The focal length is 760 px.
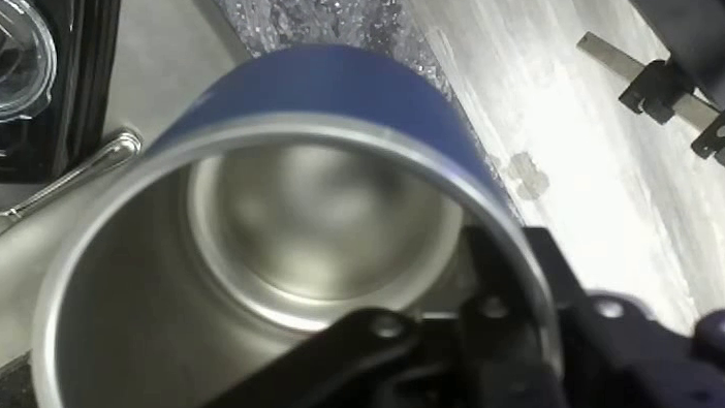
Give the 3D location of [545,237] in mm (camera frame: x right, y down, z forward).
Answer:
(39, 7, 162)

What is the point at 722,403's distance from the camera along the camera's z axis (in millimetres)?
95

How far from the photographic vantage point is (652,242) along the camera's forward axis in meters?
1.73

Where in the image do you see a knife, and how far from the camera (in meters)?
[10, 213], 0.578 meters

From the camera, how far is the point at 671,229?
172.3cm

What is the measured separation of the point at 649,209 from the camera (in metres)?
1.68

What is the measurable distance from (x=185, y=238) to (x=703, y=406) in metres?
0.14

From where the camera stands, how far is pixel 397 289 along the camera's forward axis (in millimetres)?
226

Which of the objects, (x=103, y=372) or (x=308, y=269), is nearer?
(x=103, y=372)

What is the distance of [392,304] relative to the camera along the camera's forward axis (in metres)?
0.22

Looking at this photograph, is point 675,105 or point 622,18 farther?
point 622,18

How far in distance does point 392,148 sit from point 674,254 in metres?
1.79

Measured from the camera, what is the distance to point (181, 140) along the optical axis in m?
0.13

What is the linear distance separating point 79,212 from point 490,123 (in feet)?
3.43

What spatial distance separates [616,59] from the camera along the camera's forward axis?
651 millimetres

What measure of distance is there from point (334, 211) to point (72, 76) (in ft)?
1.10

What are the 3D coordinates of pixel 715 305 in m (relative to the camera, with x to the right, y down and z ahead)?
(0.870, 0.249, 1.861)

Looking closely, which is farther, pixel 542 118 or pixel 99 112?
pixel 542 118
